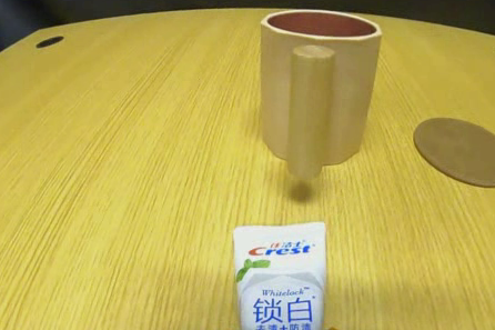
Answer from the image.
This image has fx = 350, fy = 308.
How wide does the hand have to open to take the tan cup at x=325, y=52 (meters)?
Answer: ~0.071m
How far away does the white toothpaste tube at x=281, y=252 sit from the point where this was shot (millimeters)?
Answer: ~132mm
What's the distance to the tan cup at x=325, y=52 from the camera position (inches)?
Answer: ~6.5in
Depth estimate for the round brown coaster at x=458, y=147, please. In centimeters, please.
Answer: ~26.2cm
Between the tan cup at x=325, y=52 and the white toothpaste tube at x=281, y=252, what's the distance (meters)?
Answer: ~0.113m
